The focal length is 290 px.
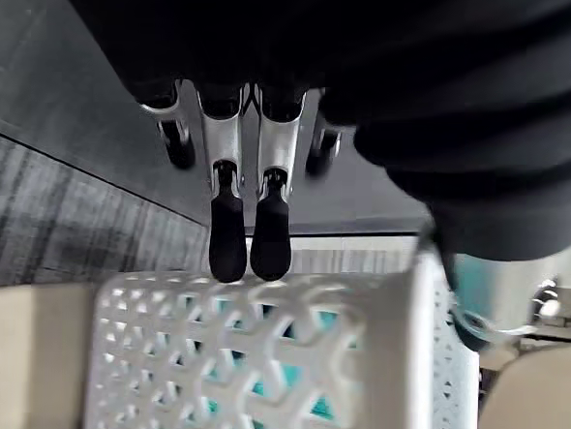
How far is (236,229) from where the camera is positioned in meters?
0.128

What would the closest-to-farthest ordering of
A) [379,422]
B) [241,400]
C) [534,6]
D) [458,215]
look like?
1. [534,6]
2. [458,215]
3. [379,422]
4. [241,400]

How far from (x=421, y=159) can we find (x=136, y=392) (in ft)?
0.772

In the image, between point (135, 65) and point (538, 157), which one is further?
point (135, 65)

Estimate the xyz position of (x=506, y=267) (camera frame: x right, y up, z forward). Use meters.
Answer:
(0.074, -0.018, 0.096)

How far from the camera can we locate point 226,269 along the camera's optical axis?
12.6 cm

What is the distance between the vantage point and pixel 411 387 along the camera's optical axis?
11.0 cm

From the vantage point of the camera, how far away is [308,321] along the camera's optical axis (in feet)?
0.467

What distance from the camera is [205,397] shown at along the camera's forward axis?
174 millimetres

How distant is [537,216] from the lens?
67 mm

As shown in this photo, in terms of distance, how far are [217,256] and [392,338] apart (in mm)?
82

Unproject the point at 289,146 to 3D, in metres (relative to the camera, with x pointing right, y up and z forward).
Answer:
(0.002, 0.030, 0.128)

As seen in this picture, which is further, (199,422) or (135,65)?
(199,422)

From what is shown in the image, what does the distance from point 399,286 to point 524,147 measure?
3.38 inches

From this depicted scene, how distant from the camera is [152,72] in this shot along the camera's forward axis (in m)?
0.076

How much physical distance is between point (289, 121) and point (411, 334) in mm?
99

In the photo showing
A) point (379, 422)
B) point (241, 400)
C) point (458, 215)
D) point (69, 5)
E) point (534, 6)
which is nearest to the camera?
point (534, 6)

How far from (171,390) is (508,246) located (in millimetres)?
203

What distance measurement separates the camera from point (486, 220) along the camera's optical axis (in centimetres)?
7.1

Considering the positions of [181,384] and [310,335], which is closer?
[310,335]

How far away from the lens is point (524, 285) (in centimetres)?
9.7

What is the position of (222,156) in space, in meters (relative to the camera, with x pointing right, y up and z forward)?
(-0.029, 0.027, 0.134)

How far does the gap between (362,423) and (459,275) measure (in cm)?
8.5
